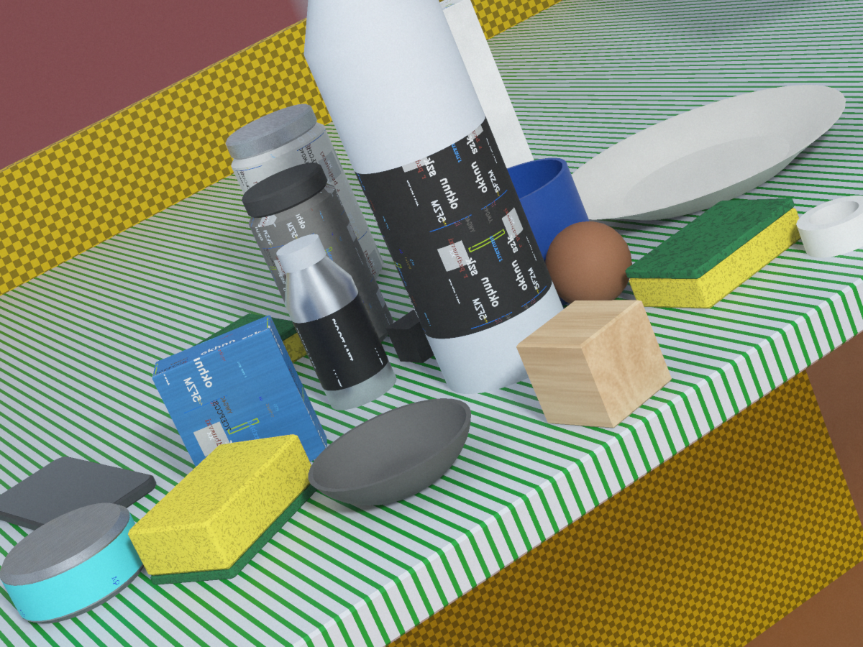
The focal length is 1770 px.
depth to the plate located at <706, 154> (inches): 53.9
the surface at <599, 253> z distance from camera (inches): 44.8
the surface at <650, 174> range from camera (inches): 54.3
